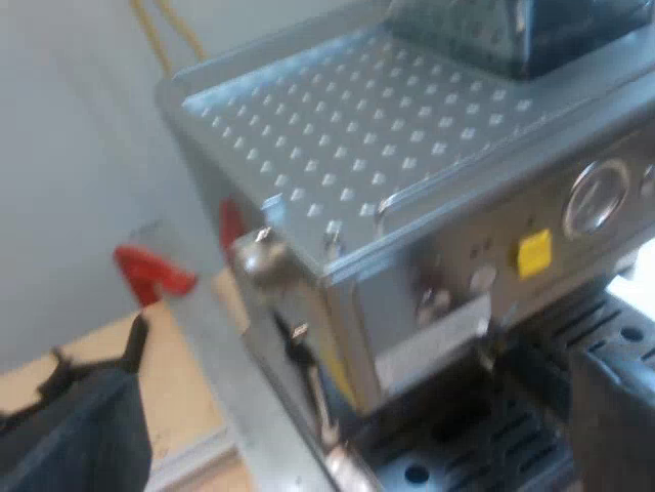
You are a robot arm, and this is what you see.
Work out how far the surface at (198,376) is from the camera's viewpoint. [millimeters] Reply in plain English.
Measured from the camera, the surface at (198,376) is 653 millimeters away.

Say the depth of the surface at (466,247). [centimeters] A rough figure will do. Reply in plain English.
The distance between the lens and the surface at (466,247) is 29 centimeters.

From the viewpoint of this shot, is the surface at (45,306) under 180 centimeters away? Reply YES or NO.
YES.

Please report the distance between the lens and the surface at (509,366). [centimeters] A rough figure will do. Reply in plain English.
Relative to the camera, the surface at (509,366) sits at a depth of 52 centimeters.

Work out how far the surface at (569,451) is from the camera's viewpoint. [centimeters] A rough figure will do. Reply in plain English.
Seen from the camera, the surface at (569,451) lies at a depth of 46 centimeters.

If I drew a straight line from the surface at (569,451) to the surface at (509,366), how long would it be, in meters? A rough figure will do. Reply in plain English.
The surface at (569,451) and the surface at (509,366) sit about 0.09 meters from each other.

